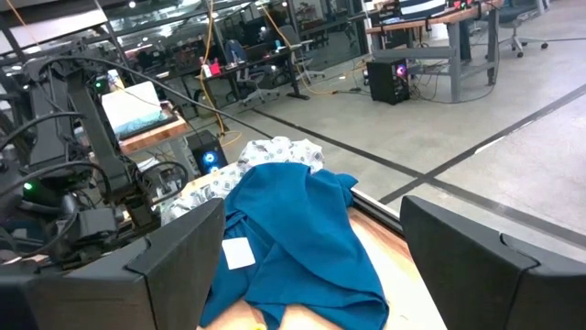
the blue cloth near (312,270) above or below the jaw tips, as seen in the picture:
Below.
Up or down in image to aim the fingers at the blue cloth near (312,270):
Down.
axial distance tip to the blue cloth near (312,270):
254 mm.
